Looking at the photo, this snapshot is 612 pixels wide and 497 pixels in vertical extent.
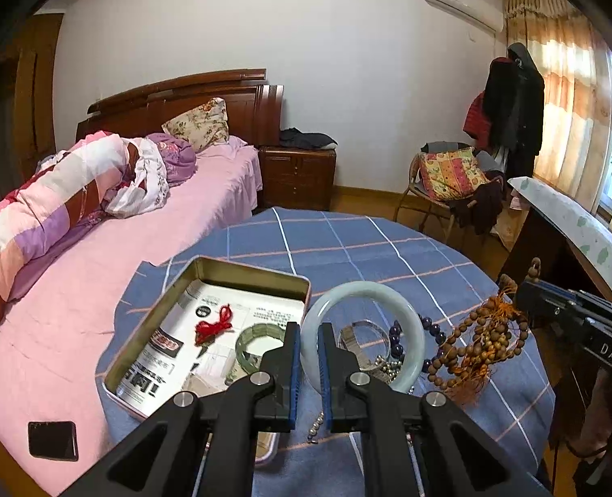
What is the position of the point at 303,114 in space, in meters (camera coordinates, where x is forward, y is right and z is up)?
(1.809, -0.021, 1.088)

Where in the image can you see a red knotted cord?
(217, 324)

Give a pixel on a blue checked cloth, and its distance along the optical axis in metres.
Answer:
(345, 246), 0.408 metres

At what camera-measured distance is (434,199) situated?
1283 millimetres

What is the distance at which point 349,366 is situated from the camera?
8.5cm

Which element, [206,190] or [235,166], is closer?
[206,190]

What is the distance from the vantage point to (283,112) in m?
1.79

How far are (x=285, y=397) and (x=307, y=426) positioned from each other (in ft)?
0.50

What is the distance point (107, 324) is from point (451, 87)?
2.65 m

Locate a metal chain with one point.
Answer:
[385, 367]

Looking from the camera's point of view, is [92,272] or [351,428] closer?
[351,428]

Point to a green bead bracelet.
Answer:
[256,335]

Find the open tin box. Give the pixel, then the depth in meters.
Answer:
(264, 272), 0.282 meters

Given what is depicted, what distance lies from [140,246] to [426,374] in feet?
2.42

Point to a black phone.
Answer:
[53, 440]

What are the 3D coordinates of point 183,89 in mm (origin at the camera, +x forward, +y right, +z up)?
(1483, -940, 1255)

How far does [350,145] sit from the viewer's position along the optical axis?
1.98 m

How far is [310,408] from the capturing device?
19.3 centimetres

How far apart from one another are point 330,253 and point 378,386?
321mm

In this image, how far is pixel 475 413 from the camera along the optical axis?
0.17m

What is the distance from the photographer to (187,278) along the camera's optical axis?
0.28 m

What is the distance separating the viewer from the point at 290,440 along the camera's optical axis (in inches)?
6.52

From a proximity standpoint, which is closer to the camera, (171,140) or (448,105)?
(171,140)
